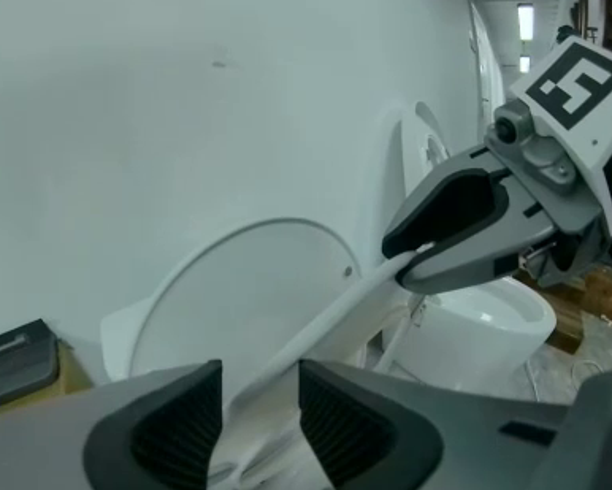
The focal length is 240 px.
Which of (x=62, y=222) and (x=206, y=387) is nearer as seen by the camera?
(x=206, y=387)

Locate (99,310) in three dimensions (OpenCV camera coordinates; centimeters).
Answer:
(-34.5, 11.5, 30.3)

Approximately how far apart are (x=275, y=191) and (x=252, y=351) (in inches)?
13.82

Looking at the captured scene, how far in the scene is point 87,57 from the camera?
0.20m

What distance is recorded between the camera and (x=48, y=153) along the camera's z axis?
20.1 cm

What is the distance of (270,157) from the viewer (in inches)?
18.88

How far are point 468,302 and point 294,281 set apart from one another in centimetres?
75.2

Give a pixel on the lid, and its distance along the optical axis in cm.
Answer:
[224,306], 21.8 cm

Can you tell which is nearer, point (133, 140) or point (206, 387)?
point (206, 387)

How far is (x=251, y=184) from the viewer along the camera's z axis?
1.516ft

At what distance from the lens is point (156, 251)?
1.175 ft

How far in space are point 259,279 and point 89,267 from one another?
293 millimetres

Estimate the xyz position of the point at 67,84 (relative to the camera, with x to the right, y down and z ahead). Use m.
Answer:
(-0.321, -0.233, 0.191)

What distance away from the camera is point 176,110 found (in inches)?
12.64

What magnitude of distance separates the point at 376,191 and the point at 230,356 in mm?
727

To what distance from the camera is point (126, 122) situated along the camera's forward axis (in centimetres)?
27.1

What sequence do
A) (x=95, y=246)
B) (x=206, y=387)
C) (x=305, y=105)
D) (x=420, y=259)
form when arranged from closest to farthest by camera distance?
(x=206, y=387), (x=420, y=259), (x=95, y=246), (x=305, y=105)

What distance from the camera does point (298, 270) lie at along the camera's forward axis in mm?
280
